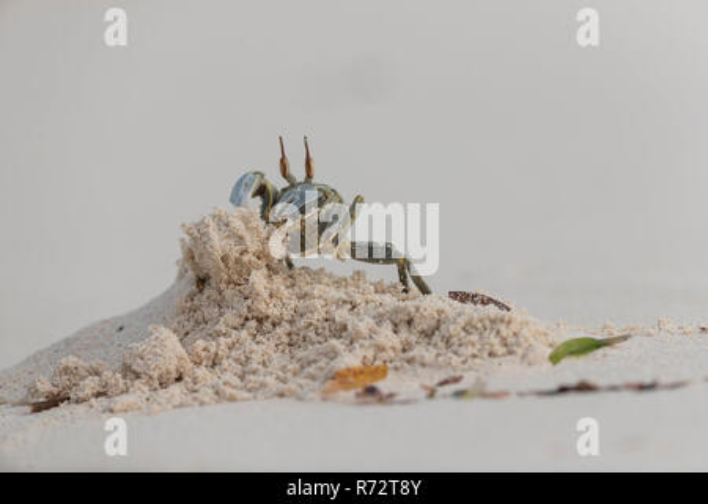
how far away is the sand mound near [279, 333] from the camera in this shot
I need it in m.
=> roughly 0.890 meters
Which one's longer overall, the green leaf near [582, 347] or the ghost crab near [323, 214]?
=> the ghost crab
Compute the depth of the dry brown leaf near [356, 378] in camera coordinates. I need it in m.
=> roughly 0.790 meters
I'd like to know the distance between the sand mound near [279, 333] and the dry brown leaf near [356, 378]. I need it in m.
=> roughly 0.113 meters
